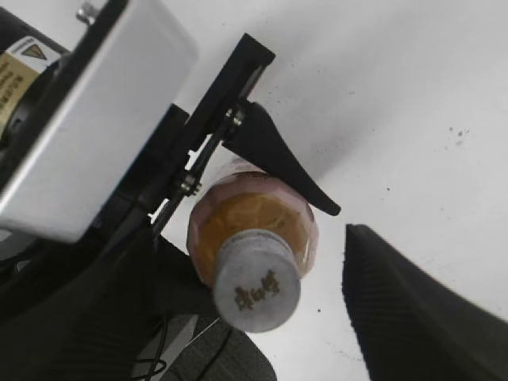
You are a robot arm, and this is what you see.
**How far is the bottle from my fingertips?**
Roughly 1.1 cm

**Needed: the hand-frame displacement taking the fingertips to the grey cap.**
0.1 cm to the right / 0.7 cm down / 0.5 cm back

